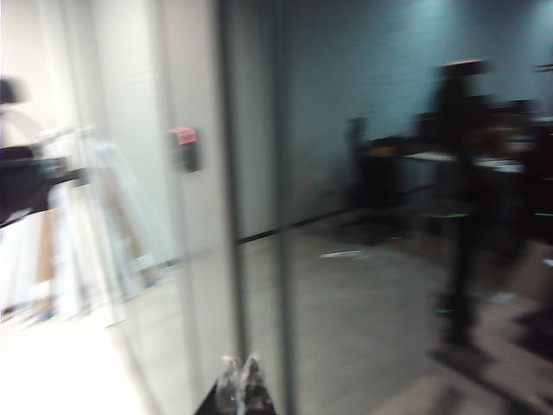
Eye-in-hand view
### Length of the straight line joining the point at 451,297 and the point at 531,326, in mm?
302 mm

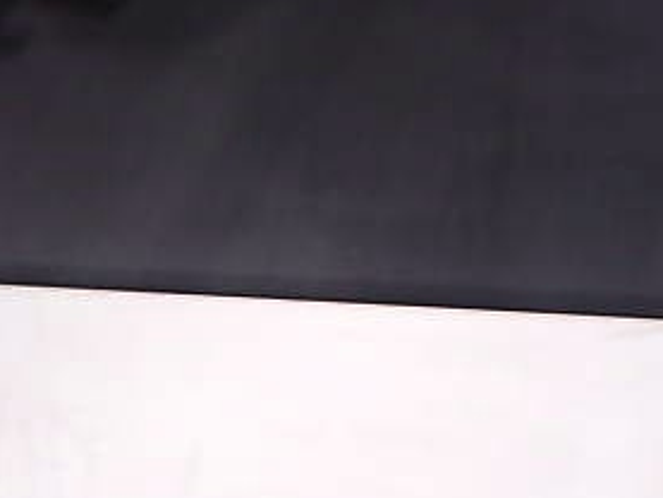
### Length of the straight line joining the point at 494,195 and the point at 13,326, in mm?
285 mm

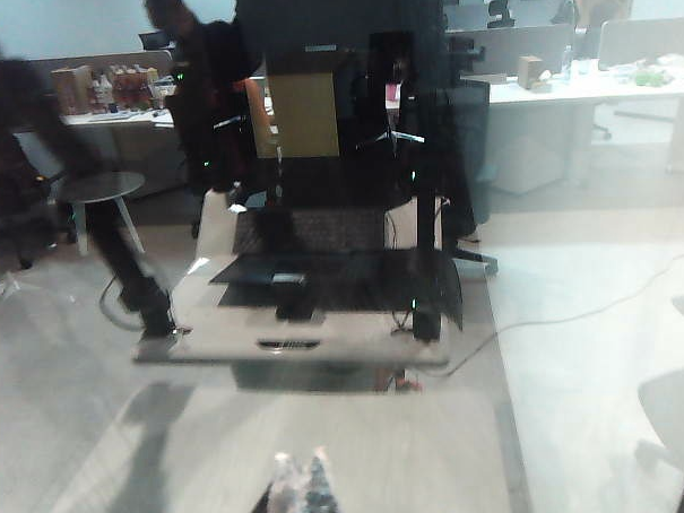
### Length of the straight line joining the point at 149,301 and the point at 408,231, in mm?
720 mm

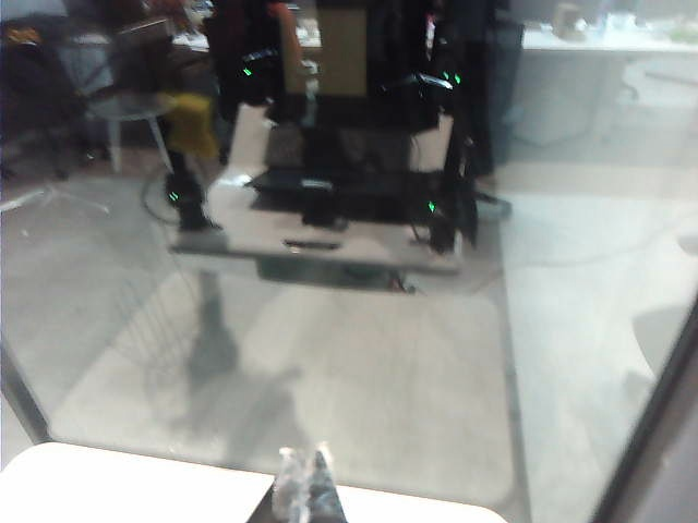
### Length of the straight line joining the point at 92,493 and the point at 14,466, in mm?
139 mm

